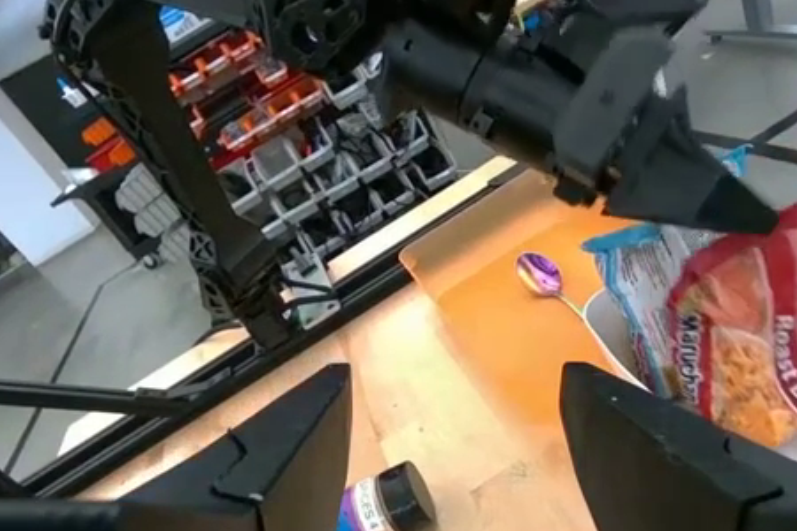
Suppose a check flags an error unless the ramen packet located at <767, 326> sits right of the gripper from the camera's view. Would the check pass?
yes
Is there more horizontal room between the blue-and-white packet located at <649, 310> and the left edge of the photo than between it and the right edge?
yes
